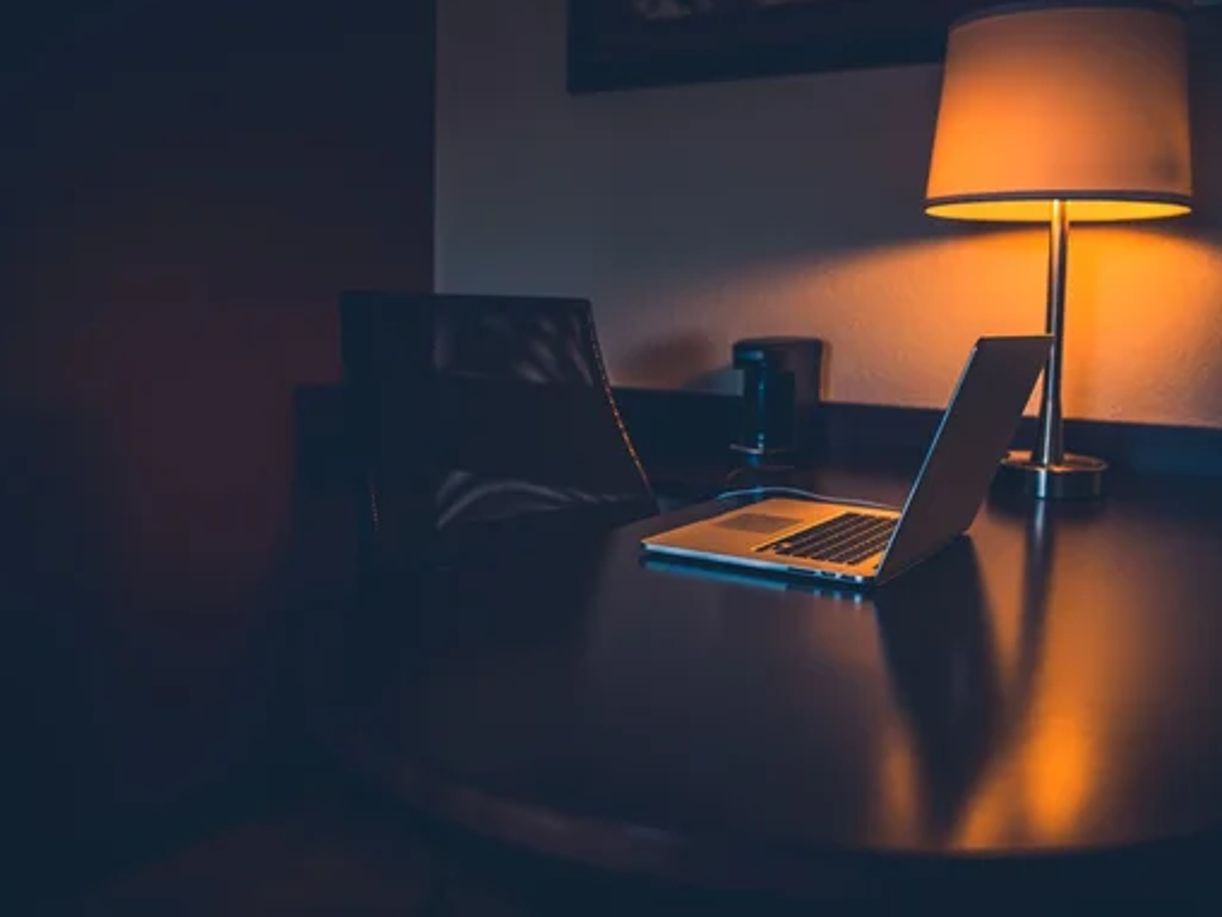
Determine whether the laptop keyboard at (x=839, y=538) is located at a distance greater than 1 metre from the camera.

yes

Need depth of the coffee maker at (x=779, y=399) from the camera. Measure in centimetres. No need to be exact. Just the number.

266

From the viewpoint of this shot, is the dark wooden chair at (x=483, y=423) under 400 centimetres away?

yes

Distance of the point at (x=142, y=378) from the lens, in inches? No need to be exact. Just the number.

108

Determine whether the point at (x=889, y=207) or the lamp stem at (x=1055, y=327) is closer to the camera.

lamp stem at (x=1055, y=327)

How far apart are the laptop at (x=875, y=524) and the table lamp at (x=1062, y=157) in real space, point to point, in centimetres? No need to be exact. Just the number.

58

